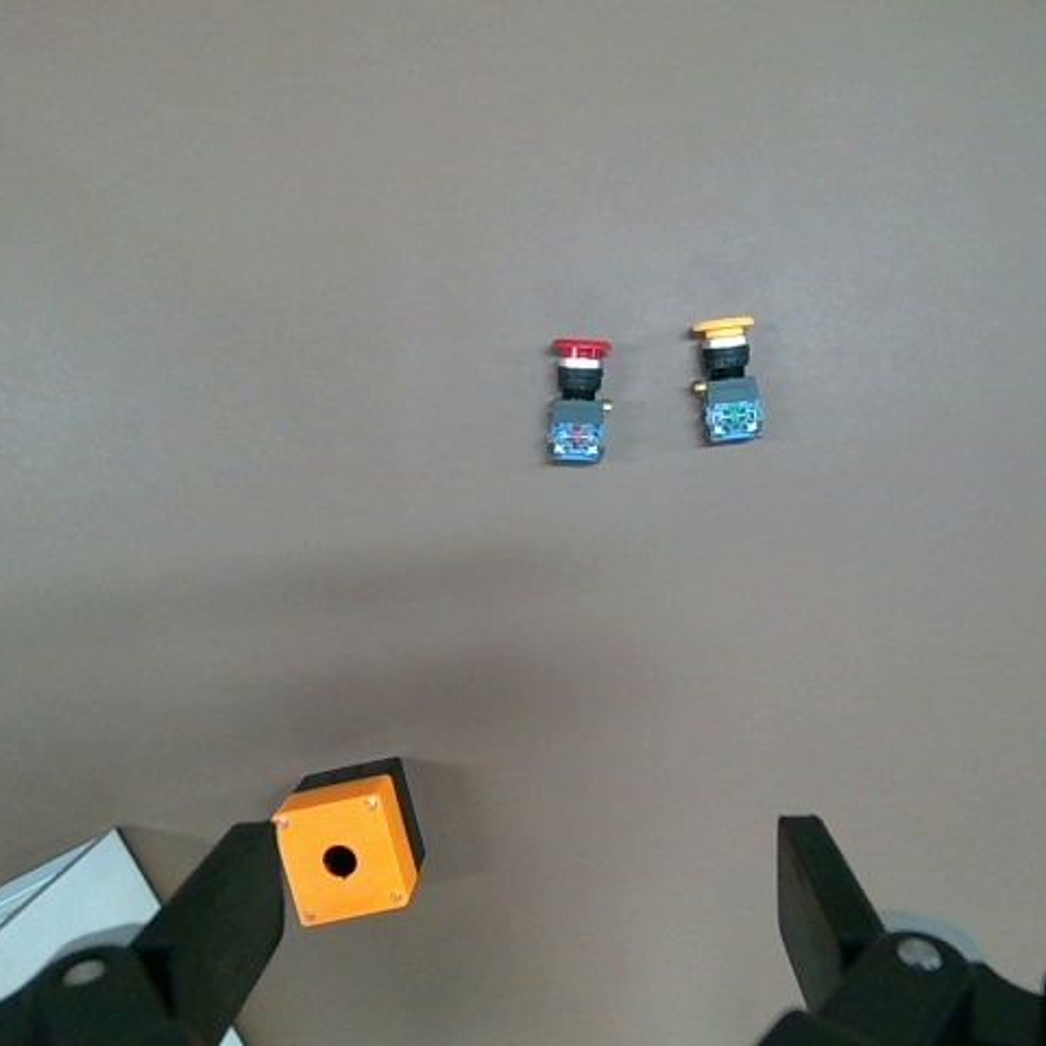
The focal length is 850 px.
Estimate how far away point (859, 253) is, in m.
0.54
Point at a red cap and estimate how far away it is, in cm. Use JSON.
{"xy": [572, 347], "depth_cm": 52.6}
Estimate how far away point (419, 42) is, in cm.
52.8
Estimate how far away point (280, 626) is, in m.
0.58
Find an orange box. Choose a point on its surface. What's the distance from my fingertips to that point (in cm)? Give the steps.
Where the fingertips would meet: at (529, 833), depth: about 16.4 cm
Orange box: at (349, 829), depth: about 52.8 cm
Ahead = object depth - fingertip depth = 52.8 - 16.4 = 36.4 cm
Right of the fingertips: about -13.7 cm
Down from the fingertips: about 13.1 cm
Total distance = sqrt(ahead^2 + right^2 + down^2) = sqrt(36.4^2 + (-13.7)^2 + 13.1^2) = 41.0 cm
